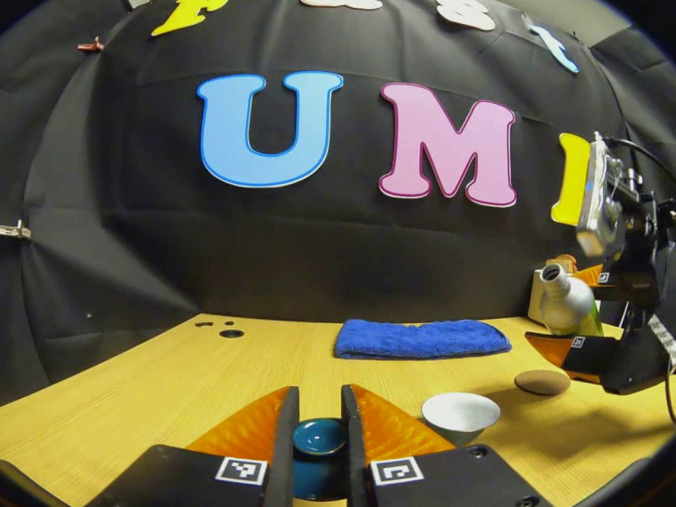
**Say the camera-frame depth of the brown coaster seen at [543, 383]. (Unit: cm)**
31.0 centimeters

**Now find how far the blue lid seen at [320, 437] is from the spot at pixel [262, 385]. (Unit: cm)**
30.0 centimeters

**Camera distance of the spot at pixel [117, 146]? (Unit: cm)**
50.1 centimeters

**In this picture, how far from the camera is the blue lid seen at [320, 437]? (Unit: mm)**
97 millimeters

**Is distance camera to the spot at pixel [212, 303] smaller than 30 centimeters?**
no

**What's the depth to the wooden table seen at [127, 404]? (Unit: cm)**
21.8 centimeters

